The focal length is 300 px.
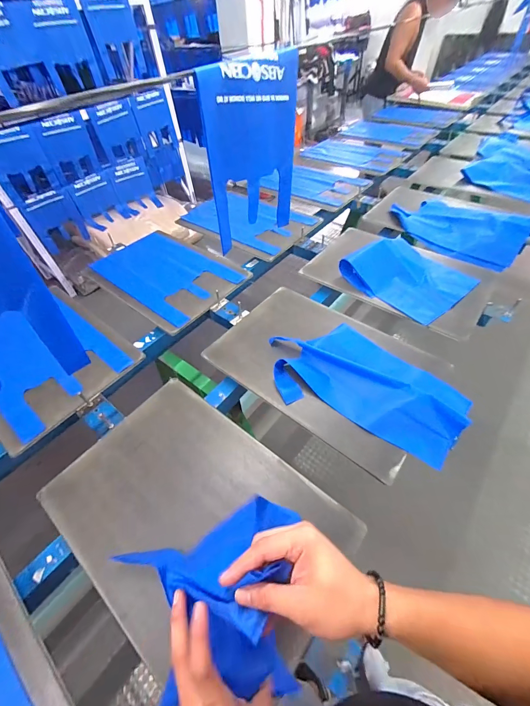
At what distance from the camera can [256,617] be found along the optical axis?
260mm

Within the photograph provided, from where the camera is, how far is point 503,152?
1.72 meters

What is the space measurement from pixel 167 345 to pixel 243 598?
96.0cm

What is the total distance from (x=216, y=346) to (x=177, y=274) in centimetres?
41.4

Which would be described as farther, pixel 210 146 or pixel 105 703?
pixel 105 703

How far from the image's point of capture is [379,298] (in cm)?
101.7

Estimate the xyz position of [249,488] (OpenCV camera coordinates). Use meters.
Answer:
(-0.034, 0.294, 0.648)

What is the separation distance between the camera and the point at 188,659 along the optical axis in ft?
0.88

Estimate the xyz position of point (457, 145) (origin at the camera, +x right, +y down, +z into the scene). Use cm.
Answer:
(131.2, -141.4, 204.0)

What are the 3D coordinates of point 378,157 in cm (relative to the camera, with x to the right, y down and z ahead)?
(70.8, -121.5, 186.3)

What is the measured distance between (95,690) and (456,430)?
143.4 cm

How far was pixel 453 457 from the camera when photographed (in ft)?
5.00

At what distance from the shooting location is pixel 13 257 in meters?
0.47

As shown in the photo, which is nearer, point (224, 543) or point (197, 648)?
point (197, 648)

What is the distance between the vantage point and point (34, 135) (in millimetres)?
1921

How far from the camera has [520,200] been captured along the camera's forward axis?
1418mm

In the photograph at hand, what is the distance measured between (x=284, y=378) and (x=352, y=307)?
1.44 meters

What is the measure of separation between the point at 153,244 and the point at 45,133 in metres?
1.45

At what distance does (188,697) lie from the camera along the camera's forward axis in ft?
0.88

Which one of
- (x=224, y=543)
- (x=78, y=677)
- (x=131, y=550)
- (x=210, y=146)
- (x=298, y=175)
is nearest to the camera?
(x=224, y=543)

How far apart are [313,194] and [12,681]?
1.88 metres

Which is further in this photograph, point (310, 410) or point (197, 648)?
point (310, 410)

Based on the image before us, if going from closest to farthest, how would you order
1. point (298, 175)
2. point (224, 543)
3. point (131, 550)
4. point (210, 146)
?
point (224, 543) < point (131, 550) < point (210, 146) < point (298, 175)
